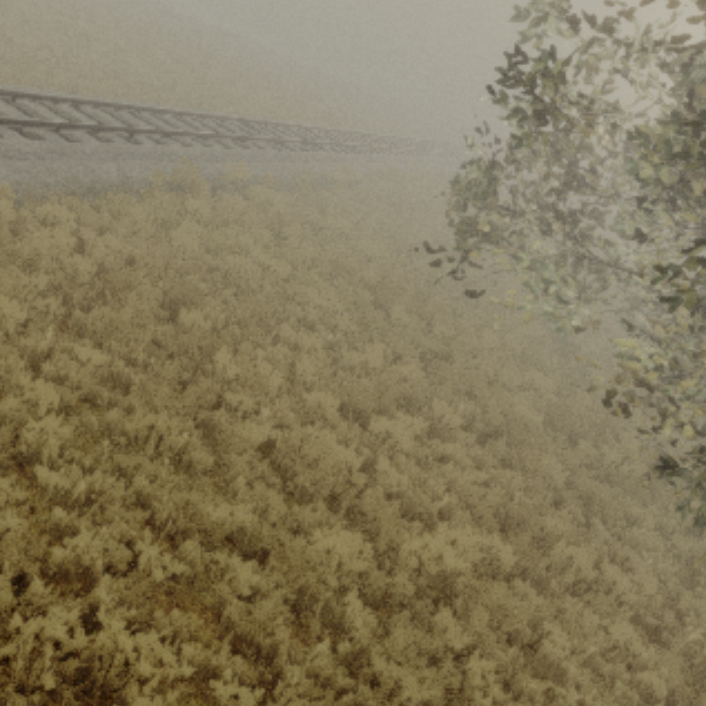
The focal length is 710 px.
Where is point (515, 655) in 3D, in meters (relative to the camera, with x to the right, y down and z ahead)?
(1.68, 3.20, 7.94)

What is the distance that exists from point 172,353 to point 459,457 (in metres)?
4.73

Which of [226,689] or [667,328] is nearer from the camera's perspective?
[226,689]

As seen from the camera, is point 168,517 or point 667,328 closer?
point 168,517

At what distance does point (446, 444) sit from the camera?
11.4m

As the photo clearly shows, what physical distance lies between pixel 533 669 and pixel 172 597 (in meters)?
4.25

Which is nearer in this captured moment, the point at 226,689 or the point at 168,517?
the point at 226,689

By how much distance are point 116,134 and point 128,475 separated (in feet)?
37.6

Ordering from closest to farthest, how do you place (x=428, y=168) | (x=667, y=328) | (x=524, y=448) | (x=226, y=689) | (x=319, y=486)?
(x=226, y=689)
(x=319, y=486)
(x=667, y=328)
(x=524, y=448)
(x=428, y=168)

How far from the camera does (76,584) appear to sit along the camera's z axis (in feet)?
20.7

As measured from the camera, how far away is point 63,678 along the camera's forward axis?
5359mm

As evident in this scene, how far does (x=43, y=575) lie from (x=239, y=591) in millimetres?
1779

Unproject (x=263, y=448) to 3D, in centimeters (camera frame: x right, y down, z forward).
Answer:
(-123, 126, 953)

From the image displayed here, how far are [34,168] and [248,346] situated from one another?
5644 mm

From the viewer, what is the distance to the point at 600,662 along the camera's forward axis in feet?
28.9

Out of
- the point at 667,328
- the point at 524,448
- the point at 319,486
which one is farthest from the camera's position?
the point at 524,448

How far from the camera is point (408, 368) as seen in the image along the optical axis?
493 inches

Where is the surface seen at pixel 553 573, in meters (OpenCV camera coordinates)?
(2.61, 2.90, 9.93)

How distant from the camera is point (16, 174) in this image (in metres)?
12.1

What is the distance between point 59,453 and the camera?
7.32 metres

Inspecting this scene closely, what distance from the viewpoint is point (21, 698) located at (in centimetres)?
499

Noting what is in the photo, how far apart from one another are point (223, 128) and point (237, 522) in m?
17.7
